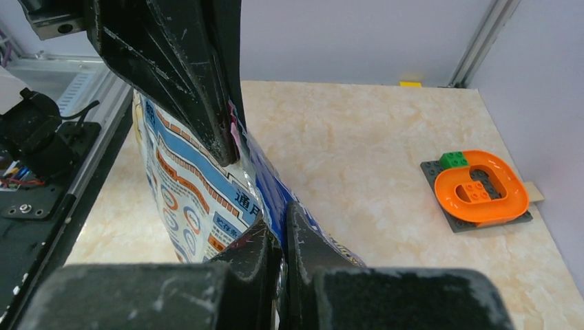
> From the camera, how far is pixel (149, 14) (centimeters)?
12.3
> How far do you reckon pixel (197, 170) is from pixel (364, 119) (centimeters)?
44.9
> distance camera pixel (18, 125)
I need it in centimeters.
38.7
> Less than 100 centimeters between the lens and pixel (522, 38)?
yep
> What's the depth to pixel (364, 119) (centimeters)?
58.3
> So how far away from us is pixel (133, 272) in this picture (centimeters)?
3.3
